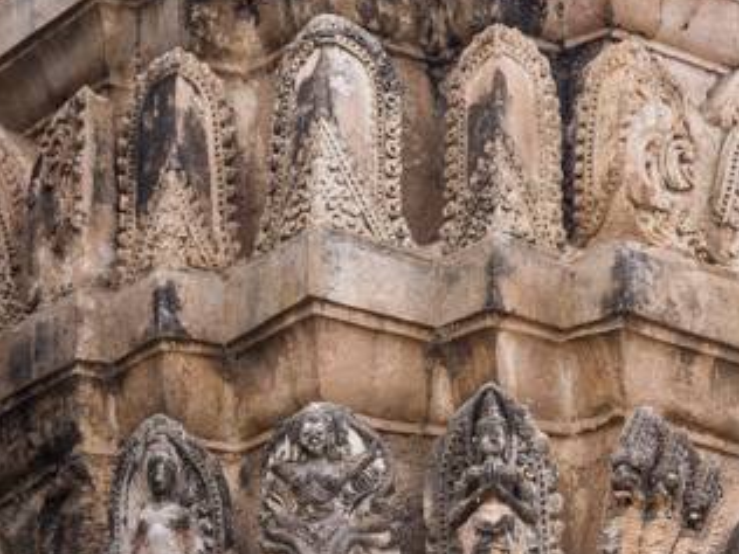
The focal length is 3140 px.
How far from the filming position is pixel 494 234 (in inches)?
476

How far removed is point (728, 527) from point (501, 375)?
1.09 meters

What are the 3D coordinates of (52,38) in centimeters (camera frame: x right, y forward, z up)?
(-133, 1335, 100)

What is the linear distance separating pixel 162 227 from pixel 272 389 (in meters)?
0.86

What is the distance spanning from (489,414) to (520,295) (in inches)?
21.6

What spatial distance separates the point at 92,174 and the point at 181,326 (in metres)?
0.99

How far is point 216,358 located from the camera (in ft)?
40.4

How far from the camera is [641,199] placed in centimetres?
1235

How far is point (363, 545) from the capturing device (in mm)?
11613

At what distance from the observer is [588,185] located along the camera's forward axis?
1242 cm

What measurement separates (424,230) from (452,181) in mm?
224

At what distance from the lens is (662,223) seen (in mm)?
12388

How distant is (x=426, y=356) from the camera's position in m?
12.1

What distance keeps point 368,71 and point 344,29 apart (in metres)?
0.19

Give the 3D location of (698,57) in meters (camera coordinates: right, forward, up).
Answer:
(1.36, 13.01, 0.91)

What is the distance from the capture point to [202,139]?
12611 millimetres

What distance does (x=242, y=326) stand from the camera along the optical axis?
1214 centimetres

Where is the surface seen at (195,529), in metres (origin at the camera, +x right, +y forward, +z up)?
(-0.66, 11.94, -0.96)
